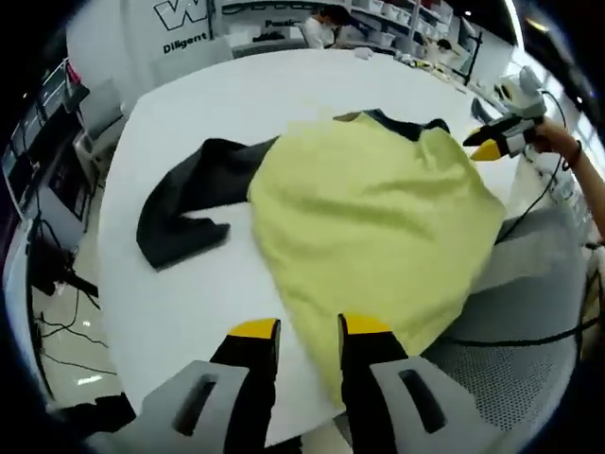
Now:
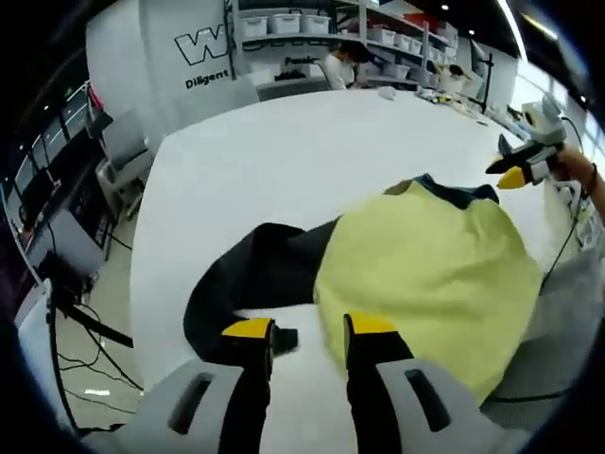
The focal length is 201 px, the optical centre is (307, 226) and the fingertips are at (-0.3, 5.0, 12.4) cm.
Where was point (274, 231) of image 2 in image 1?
[219, 145]
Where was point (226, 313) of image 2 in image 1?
[172, 214]
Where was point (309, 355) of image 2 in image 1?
[236, 246]
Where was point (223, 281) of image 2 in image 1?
[173, 189]
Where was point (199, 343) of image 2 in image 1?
[149, 245]
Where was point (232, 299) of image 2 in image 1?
[179, 203]
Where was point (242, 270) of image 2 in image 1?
[189, 178]
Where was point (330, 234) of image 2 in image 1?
[269, 148]
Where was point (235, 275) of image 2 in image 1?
[183, 183]
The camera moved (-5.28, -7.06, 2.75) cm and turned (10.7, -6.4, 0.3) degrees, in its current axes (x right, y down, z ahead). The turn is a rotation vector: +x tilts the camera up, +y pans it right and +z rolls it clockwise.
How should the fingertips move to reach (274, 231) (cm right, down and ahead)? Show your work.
Match in image 1: (219, 145)
Lens distortion: too large to triangulate
Estimated depth ≈ 24.7 cm
Right of the camera = (x - centre x) · depth / focal length = (274 - 307) · 24.7 / 201 = -4.1 cm
Down from the camera = (y - centre y) · depth / focal length = (231 - 226) · 24.7 / 201 = 0.6 cm
Offset = (right, down, depth) - fingertips = (-4.1, 0.6, 24.7) - (-0.3, 5.0, 12.4) = (-3.8, -4.4, 12.3) cm
Between the fingers? no
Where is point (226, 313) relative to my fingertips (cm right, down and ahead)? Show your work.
Match in image 1: (172, 214)
Lens distortion: too large to triangulate
Estimated depth ≈ 19.6 cm
Right of the camera ≈ -9.0 cm
Down from the camera ≈ 9.7 cm
Offset = (right, down, depth) - fingertips = (-9.0, 9.7, 19.6) - (-0.3, 5.0, 12.4) = (-8.7, 4.7, 7.2) cm
Between the fingers? no
